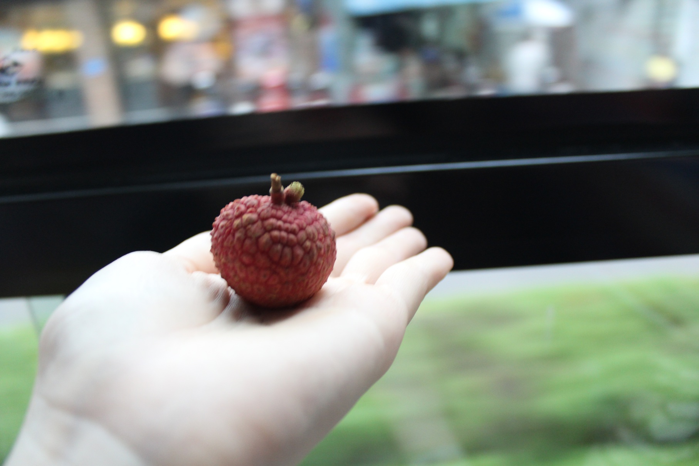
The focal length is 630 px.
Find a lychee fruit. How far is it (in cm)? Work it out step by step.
Pixel: (274, 246)
Edge pixels: (221, 214), (326, 279)
Size in the image = √((326 - 221)² + (279 - 214)²) = 123 px
Real size ≈ 3.3 cm
Depth = focal length · real size / size in the image = 630 · 3.3 / 123 = 16.9 cm
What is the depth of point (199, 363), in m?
0.144
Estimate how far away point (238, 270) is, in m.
0.167
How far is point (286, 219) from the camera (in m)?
0.166
